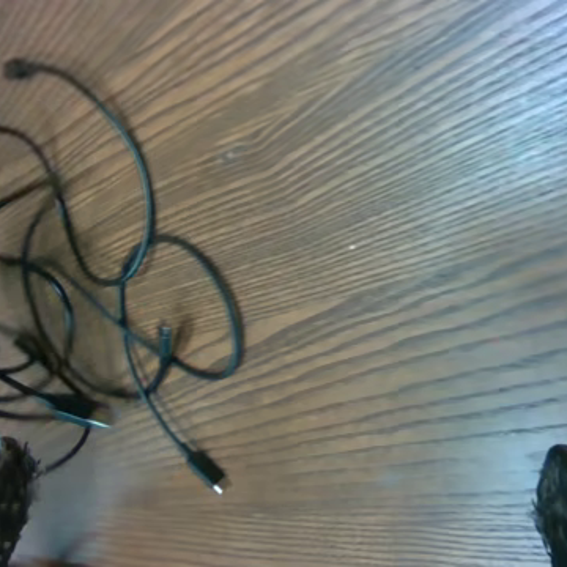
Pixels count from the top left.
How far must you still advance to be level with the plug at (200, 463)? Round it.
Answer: 19 centimetres
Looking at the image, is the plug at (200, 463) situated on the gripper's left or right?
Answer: left
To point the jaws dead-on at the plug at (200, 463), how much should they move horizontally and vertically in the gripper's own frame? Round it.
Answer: left by 6 centimetres and down by 18 centimetres
